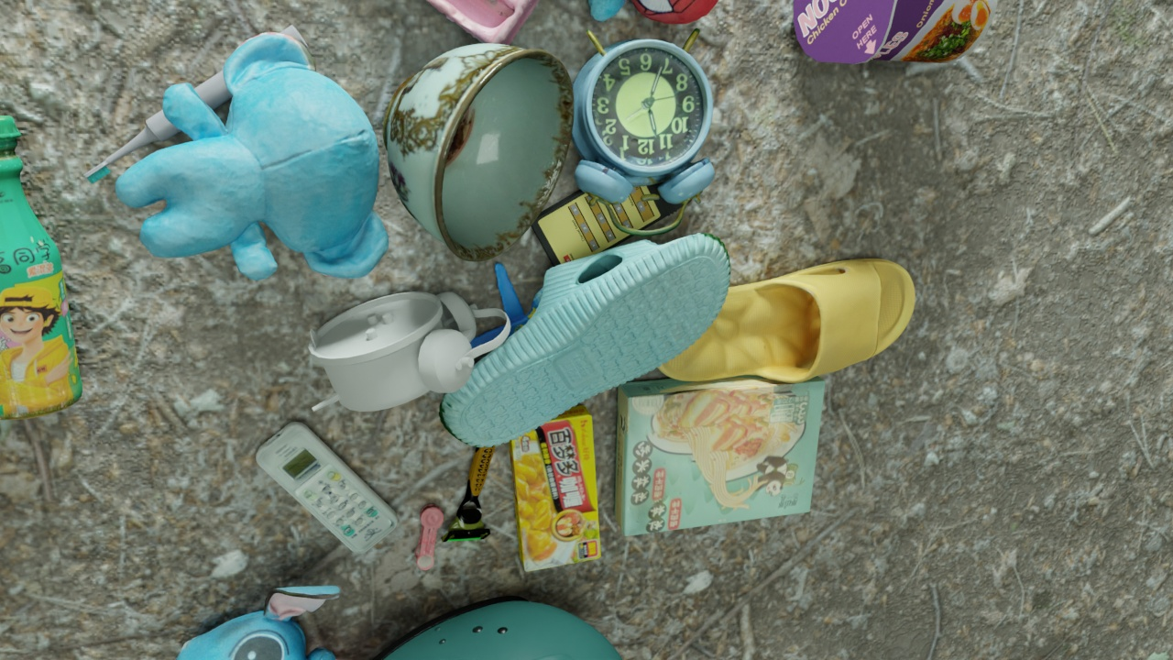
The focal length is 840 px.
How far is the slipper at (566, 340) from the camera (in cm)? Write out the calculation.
Opposite edges: (441, 402), (729, 259)
Physical span parallel to the image plane ≈ 27.1 cm
Span in pixels = √((729 - 441)² + (402 - 259)²) = 322 px
Distance = focal length × physical span / span in pixels = 840 × 27.1 / 322 = 70.7 cm
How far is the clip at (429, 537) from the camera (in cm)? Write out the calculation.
Opposite edges: (432, 504), (424, 571)
Physical span parallel to the image plane ≈ 6.2 cm
Span in pixels = √((432 - 424)² + (571 - 504)²) = 67 px
Distance = focal length × physical span / span in pixels = 840 × 6.2 / 67 = 77.7 cm
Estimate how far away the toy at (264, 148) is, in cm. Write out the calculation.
Opposite edges: (115, 182), (377, 182)
Physical span parallel to the image plane ≈ 18.7 cm
Span in pixels = 377 - 115 = 262 px
Distance = focal length × physical span / span in pixels = 840 × 18.7 / 262 = 60.0 cm
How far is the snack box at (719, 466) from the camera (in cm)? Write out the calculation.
Opposite edges: (616, 460), (816, 458)
Physical span parallel to the image plane ≈ 19.0 cm
Span in pixels = √((816 - 616)² + (460 - 458)²) = 200 px
Distance = focal length × physical span / span in pixels = 840 × 19.0 / 200 = 79.8 cm
